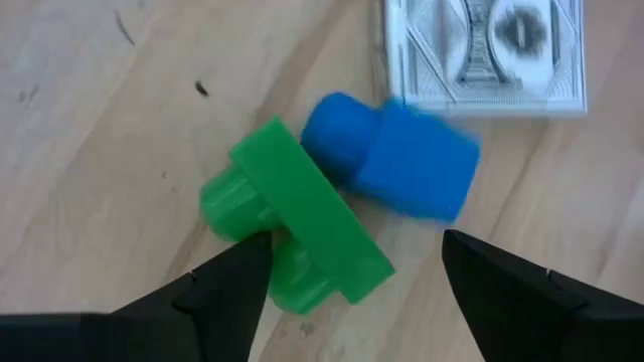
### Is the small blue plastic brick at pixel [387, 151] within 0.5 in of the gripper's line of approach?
no

